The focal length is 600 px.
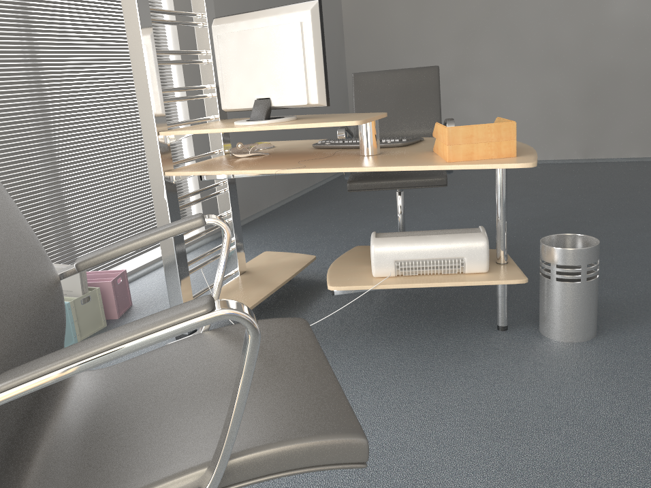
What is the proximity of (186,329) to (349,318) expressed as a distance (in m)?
1.98

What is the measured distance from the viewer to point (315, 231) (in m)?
4.25

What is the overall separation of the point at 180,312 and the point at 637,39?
604cm

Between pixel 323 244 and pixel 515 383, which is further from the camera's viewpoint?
pixel 323 244

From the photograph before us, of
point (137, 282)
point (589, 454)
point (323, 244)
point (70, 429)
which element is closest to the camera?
point (70, 429)

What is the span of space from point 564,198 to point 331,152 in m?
2.72

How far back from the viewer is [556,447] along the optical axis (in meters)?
1.68

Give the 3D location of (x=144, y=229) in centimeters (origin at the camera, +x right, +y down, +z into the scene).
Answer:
(-111, -9, 370)

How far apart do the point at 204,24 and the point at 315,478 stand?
6.45ft

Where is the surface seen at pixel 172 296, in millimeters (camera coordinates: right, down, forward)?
(-646, 222, 2549)

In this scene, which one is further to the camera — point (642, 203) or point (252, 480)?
point (642, 203)

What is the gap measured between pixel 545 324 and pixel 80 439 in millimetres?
1827

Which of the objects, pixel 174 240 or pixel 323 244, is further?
pixel 323 244

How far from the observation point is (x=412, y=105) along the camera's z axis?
3.33 metres

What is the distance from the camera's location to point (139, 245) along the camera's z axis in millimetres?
1219

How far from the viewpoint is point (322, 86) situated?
7.27 feet

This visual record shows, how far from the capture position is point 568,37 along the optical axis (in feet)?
18.9

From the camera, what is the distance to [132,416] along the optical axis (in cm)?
103

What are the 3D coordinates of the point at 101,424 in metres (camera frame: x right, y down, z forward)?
(-0.38, 0.31, 1.03)

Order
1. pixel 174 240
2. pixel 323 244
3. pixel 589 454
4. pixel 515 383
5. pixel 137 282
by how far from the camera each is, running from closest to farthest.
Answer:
1. pixel 589 454
2. pixel 515 383
3. pixel 174 240
4. pixel 137 282
5. pixel 323 244

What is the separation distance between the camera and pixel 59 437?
1.01 meters

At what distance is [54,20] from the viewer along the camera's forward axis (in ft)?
9.88

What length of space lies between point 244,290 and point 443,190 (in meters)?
2.96
